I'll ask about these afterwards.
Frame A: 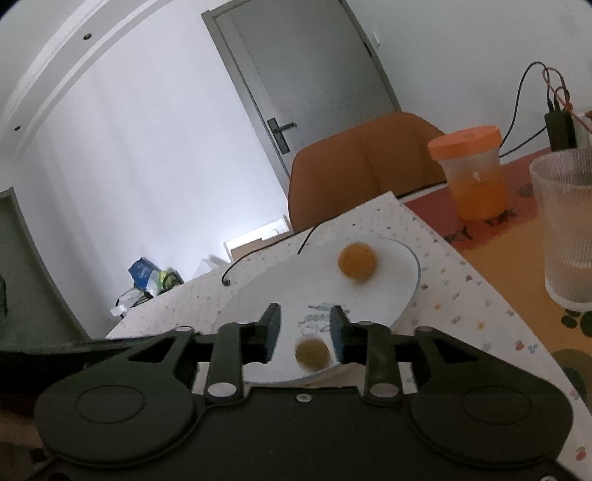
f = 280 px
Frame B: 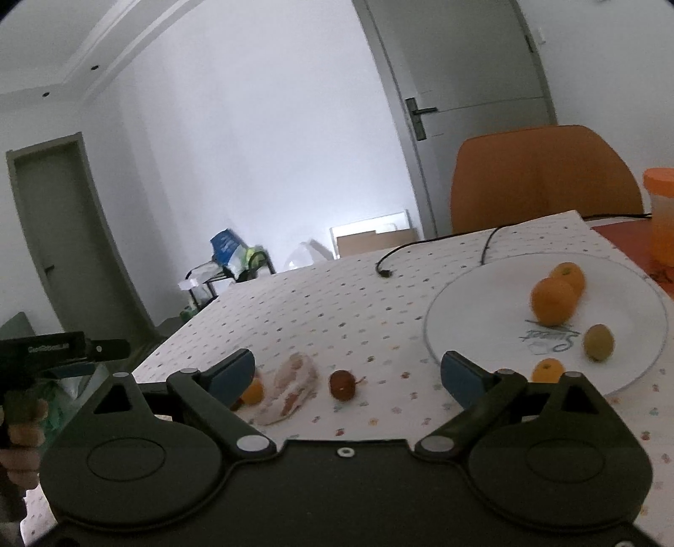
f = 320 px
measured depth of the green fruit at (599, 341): 167 millimeters
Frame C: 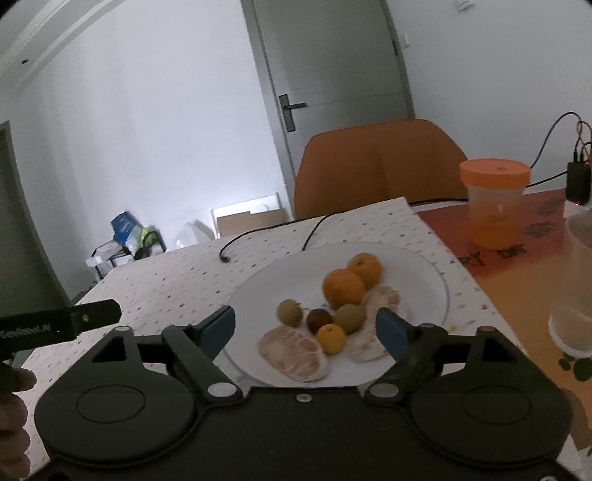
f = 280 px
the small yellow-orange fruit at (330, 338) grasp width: 22 millimeters
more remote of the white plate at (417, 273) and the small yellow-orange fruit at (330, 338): the white plate
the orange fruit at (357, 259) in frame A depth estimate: 275 millimeters
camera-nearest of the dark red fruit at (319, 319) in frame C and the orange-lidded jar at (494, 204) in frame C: the dark red fruit
